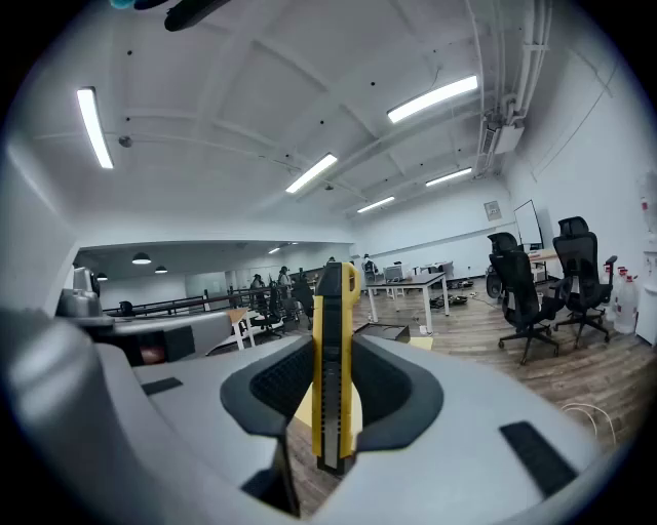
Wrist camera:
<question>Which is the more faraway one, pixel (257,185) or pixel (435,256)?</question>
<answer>Pixel (435,256) is more distant.</answer>
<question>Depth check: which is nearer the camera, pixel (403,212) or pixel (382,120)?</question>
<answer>Pixel (382,120) is closer.</answer>
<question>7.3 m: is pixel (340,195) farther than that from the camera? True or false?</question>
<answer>False</answer>
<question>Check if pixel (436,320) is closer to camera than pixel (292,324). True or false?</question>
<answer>True</answer>
